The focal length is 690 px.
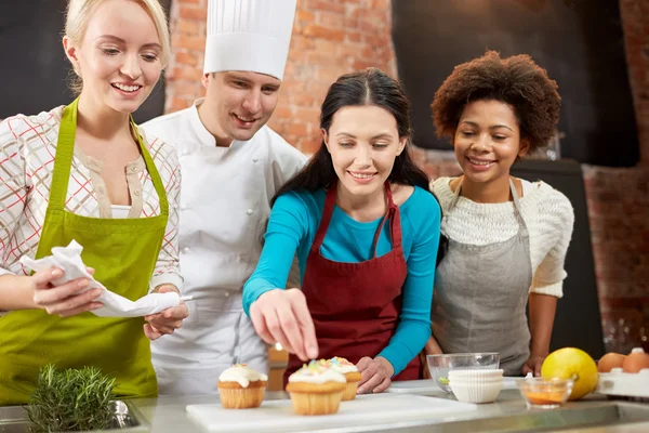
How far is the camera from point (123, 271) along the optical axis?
1596 millimetres

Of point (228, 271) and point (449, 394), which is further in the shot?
point (228, 271)

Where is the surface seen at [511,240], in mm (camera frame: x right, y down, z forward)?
(620, 81, 2305)

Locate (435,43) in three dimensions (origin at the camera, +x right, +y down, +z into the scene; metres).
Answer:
(0.72, -1.11, 4.48)

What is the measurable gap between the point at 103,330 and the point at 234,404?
446mm

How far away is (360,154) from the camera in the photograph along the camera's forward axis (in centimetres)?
181

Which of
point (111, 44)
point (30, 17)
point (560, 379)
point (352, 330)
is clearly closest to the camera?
point (560, 379)

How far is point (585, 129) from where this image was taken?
4.86 m

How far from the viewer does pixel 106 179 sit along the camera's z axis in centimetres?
161

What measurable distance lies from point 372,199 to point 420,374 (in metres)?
0.62

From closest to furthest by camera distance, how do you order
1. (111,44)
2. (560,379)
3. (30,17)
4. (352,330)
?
1. (560,379)
2. (111,44)
3. (352,330)
4. (30,17)

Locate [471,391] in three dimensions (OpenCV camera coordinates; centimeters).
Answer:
(29, 34, 135)

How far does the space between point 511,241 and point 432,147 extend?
2180 millimetres

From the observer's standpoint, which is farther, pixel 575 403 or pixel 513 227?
pixel 513 227

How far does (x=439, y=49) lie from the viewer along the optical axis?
4.50 metres

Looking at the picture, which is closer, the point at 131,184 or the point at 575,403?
the point at 575,403

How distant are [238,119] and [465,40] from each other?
298 centimetres

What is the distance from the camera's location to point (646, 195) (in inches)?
199

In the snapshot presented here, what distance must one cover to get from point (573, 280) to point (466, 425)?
3574mm

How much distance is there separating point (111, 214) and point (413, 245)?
858 millimetres

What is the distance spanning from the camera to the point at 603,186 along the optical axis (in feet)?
16.1

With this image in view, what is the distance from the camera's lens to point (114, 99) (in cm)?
157

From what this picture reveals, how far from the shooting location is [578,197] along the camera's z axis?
14.9ft
